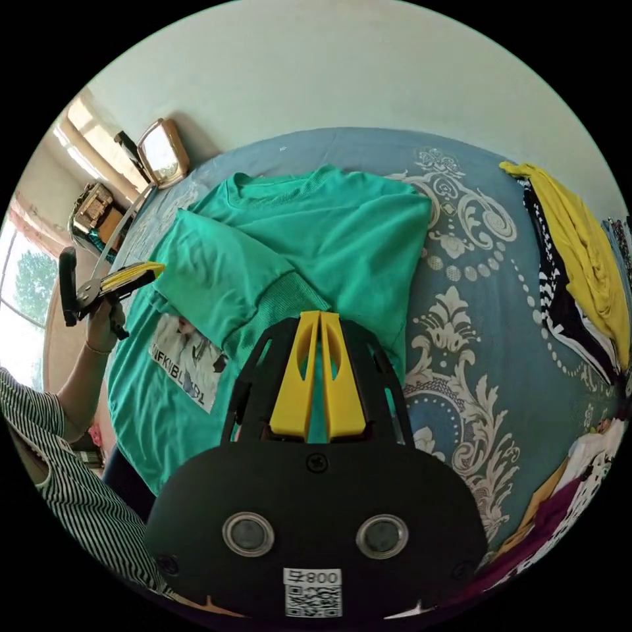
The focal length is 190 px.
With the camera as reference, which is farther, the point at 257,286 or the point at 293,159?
the point at 293,159

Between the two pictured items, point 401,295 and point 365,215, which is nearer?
point 401,295

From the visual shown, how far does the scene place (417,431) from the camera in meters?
0.158

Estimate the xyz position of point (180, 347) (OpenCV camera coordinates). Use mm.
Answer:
(-256, 47, 283)

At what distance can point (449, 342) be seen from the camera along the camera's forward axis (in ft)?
0.583

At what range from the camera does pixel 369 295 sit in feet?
0.646

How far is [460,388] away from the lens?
0.519ft

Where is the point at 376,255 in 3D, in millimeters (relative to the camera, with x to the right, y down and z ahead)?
(70, -79, 205)

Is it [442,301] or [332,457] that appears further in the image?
[442,301]

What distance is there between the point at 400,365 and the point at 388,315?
53 millimetres

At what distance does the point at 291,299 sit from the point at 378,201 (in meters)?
0.196

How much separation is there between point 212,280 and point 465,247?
415 mm

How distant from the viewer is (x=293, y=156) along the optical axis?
0.388m

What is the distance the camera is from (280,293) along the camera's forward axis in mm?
225

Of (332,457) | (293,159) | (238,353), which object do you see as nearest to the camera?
(332,457)

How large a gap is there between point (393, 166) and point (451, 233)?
208mm

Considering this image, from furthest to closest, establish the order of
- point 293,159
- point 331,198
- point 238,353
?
point 293,159, point 331,198, point 238,353

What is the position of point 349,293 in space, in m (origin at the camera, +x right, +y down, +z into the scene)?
(0.035, -0.031, 0.205)

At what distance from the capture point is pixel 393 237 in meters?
0.210

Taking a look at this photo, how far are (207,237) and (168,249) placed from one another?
160 millimetres

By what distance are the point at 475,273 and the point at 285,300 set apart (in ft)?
0.845

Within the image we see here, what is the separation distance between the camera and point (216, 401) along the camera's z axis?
0.230 meters

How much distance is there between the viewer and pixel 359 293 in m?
0.201
